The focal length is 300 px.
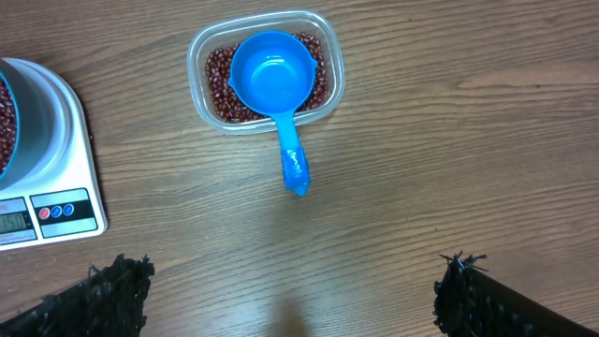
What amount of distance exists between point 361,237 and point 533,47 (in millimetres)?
338

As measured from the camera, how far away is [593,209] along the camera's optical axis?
41.5 centimetres

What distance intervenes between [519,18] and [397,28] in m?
0.165

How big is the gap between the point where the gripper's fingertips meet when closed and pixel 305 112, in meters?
0.244

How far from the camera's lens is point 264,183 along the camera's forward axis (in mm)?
392

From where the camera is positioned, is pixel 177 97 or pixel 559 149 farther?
pixel 559 149

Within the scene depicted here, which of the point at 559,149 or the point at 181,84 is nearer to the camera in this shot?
the point at 181,84

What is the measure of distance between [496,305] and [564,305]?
505 mm

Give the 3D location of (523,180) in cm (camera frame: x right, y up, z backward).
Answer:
(30.7, -1.8, -40.8)

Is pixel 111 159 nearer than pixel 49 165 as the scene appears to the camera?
No

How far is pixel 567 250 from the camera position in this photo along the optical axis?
16.41 inches

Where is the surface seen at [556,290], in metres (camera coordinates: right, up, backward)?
(0.362, -0.172, -0.420)

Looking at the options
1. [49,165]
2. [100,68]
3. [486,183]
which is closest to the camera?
[49,165]

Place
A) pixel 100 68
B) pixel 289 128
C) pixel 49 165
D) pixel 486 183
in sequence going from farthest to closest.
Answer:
pixel 486 183
pixel 100 68
pixel 49 165
pixel 289 128

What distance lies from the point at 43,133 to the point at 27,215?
118 millimetres

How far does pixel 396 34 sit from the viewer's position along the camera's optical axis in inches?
15.31

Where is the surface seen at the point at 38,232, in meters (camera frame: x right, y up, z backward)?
(-0.315, -0.080, -0.367)

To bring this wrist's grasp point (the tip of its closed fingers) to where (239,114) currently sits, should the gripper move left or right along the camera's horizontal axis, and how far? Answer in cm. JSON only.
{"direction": "left", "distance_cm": 6.4}

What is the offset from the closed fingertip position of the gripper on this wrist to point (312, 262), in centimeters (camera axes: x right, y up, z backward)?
(2.0, -9.1, -30.7)

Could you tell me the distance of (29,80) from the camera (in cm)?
31.8

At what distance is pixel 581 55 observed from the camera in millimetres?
401

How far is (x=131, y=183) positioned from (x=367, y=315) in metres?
0.356

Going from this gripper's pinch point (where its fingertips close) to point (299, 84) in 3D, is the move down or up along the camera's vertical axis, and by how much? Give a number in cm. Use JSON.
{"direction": "up", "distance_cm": 12.7}

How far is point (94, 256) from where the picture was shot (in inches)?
15.28

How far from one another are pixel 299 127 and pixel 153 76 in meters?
0.194

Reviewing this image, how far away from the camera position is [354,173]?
0.397 meters

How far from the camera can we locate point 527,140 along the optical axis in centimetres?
40.5
